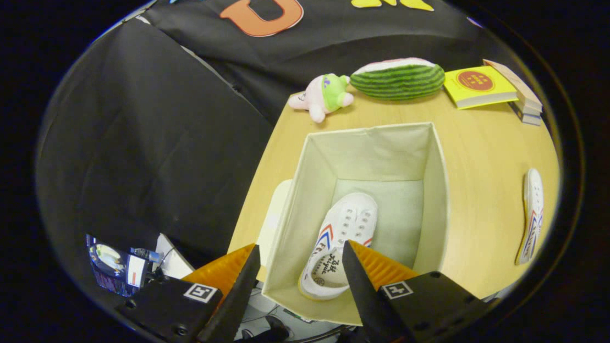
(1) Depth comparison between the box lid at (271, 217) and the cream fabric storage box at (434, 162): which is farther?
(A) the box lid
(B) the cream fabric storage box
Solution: A
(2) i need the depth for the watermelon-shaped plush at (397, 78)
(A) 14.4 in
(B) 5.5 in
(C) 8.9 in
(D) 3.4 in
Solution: A
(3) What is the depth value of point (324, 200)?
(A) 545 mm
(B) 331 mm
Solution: B
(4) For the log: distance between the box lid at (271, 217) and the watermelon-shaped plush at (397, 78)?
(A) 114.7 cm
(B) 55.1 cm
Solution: B
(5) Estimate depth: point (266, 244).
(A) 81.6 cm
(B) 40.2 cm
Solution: B
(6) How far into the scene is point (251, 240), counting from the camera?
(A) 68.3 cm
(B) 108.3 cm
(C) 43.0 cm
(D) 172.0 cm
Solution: C
